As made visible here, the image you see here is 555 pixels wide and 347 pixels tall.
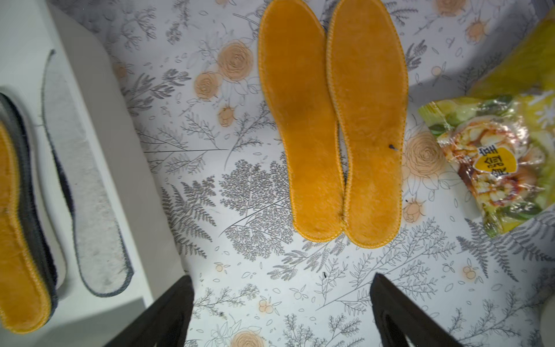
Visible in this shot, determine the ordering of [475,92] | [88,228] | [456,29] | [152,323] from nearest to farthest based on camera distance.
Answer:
1. [152,323]
2. [475,92]
3. [456,29]
4. [88,228]

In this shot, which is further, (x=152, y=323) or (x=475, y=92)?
(x=475, y=92)

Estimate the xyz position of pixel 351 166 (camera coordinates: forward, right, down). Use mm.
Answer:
(196, 72, -8)

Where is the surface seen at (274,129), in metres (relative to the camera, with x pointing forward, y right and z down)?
(0.214, -0.006, -0.046)

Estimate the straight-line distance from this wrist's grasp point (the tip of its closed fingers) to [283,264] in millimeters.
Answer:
131

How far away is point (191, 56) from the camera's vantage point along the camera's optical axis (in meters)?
0.22

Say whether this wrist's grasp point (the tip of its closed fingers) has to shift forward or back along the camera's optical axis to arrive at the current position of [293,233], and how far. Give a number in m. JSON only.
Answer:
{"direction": "forward", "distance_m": 0.121}

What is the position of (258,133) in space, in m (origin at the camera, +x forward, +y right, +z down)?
(0.215, -0.023, -0.043)

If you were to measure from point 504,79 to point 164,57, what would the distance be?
0.32 metres

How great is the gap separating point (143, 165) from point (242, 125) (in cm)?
11.2

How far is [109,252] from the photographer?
0.22 m

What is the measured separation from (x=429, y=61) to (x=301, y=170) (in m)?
0.16

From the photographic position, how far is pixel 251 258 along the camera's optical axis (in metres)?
0.22

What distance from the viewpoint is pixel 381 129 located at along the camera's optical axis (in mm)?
191

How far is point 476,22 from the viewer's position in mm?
190

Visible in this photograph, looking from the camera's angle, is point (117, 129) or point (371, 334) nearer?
point (117, 129)

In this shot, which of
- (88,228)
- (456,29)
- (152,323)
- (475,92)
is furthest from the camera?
(88,228)

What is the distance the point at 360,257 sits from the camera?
211 millimetres

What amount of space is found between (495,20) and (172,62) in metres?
0.34

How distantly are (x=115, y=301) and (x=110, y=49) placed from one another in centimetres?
28.6

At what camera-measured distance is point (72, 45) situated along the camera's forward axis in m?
0.16

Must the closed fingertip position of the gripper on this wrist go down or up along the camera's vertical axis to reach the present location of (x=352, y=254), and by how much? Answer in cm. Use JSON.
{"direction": "down", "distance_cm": 3.0}

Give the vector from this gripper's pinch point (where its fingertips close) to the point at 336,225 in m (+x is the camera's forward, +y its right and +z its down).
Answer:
(0.111, 0.059, -0.001)

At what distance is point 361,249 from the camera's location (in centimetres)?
21.1

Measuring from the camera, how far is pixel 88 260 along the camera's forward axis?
21.9 cm

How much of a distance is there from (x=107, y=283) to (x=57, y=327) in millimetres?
124
